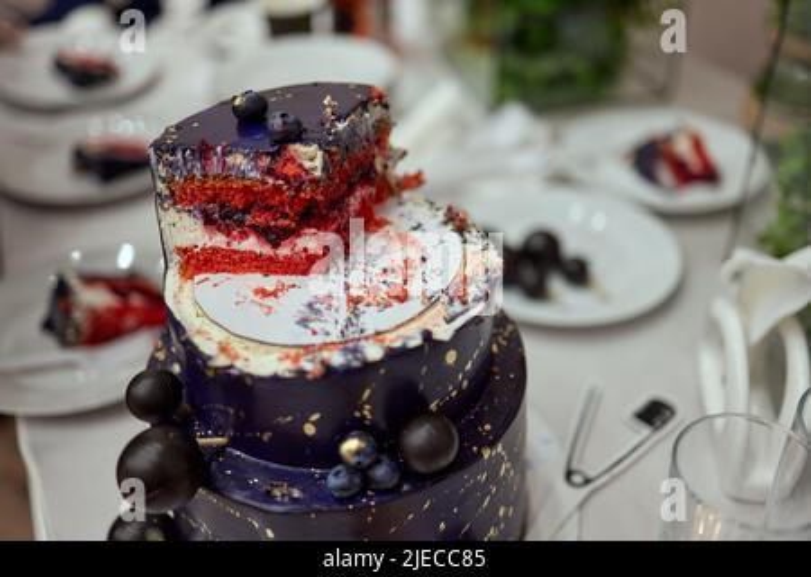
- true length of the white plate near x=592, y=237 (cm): 19.0
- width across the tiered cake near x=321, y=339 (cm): 22.5
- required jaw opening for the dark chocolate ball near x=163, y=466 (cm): 4.9
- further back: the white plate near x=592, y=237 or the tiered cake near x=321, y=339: white plate
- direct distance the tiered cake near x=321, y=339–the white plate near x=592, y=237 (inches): 17.2
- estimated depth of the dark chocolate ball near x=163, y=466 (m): 0.763
